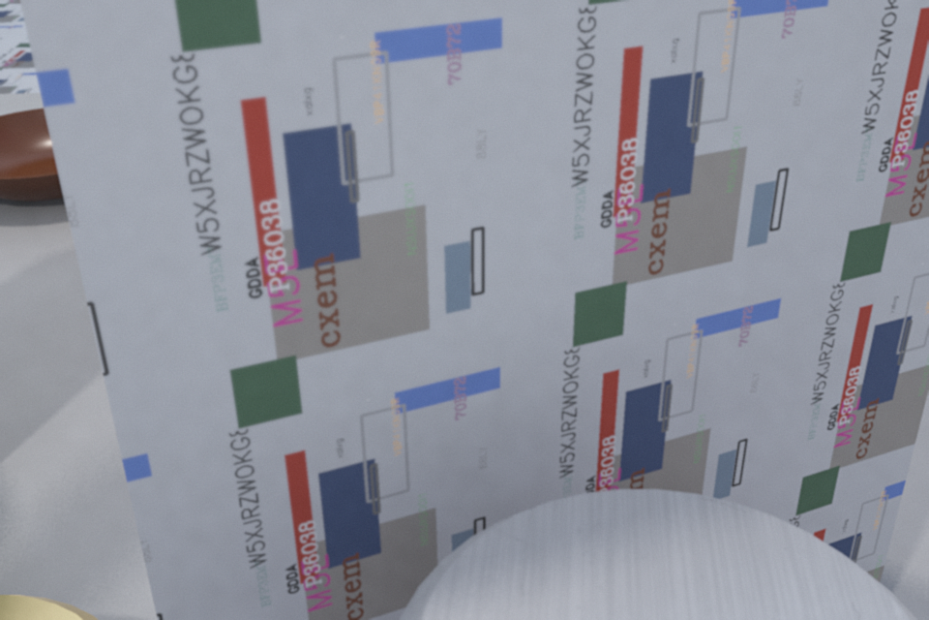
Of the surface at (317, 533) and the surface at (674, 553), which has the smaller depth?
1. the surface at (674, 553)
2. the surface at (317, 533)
1.
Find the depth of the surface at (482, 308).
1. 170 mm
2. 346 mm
1.
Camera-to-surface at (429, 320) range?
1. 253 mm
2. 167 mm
2.
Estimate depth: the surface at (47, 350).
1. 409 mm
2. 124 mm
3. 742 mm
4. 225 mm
1.
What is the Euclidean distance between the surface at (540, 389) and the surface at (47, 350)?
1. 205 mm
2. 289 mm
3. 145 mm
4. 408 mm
2.
